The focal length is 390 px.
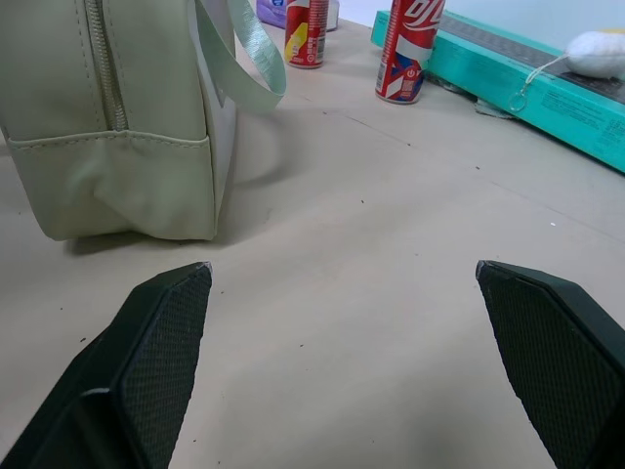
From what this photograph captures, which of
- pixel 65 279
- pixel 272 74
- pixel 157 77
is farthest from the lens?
pixel 272 74

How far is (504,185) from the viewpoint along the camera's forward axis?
1.081 ft

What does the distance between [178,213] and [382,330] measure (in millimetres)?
126

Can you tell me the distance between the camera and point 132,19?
0.154 m

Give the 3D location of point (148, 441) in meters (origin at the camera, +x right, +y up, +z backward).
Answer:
(-0.026, -0.033, -0.063)

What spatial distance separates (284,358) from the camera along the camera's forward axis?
0.181m

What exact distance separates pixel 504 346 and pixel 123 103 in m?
0.175

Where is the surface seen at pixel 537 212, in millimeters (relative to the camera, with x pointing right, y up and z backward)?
(179, 18, -303)

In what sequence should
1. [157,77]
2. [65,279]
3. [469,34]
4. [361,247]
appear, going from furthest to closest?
[469,34] → [361,247] → [65,279] → [157,77]

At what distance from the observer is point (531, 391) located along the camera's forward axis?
0.079m

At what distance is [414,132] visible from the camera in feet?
1.288

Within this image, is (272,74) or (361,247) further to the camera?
(272,74)

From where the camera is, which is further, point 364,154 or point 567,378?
point 364,154

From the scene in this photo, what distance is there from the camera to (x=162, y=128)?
0.182m

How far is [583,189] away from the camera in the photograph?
33.6cm

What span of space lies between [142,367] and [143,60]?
0.147 metres

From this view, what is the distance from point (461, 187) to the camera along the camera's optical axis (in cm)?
32.1

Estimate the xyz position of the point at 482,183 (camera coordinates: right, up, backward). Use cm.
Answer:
(14.8, 4.5, -32.9)

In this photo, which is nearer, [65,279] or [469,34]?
[65,279]

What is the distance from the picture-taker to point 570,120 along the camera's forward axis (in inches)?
15.41

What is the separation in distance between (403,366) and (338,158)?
19.9 centimetres

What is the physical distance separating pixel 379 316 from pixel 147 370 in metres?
0.156

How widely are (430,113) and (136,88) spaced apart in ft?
1.139
